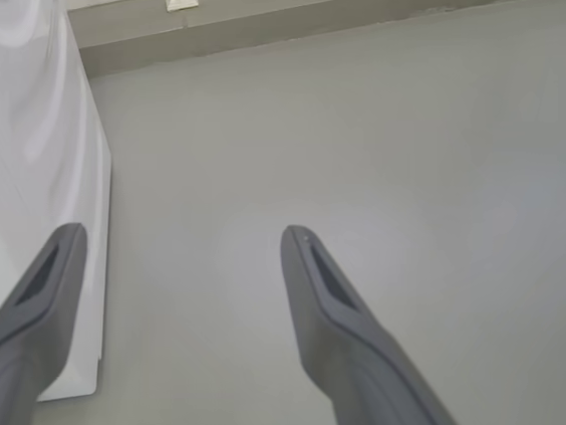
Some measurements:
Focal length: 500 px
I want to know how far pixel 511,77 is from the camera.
Around 0.963 metres.
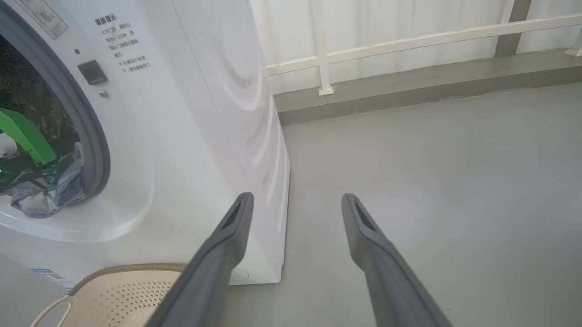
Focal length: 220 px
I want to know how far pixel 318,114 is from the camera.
Around 1.045 metres.
